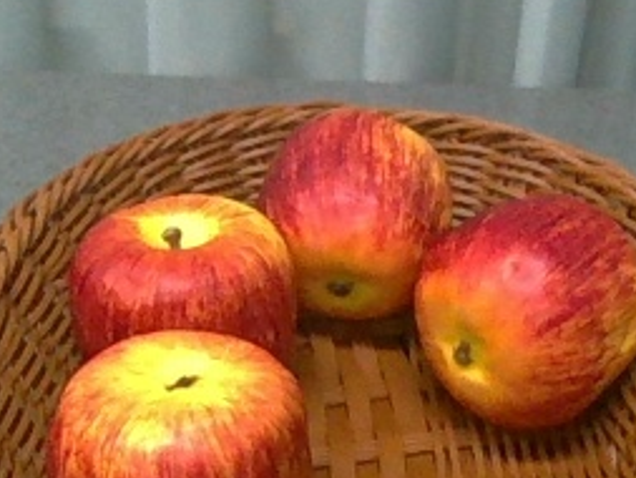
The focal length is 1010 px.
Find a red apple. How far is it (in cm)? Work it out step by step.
Pixel: (358, 184)
Endpoints: (304, 307), (395, 120)
Size in pixels = √((395 - 304)² + (307 - 120)²) = 208 px
Actual size ≈ 7.5 cm
Depth = focal length · actual size / size in pixels = 1010 · 7.5 / 208 = 36.4 cm
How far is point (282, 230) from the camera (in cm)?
35.1
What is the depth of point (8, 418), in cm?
28.2
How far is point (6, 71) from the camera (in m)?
0.657
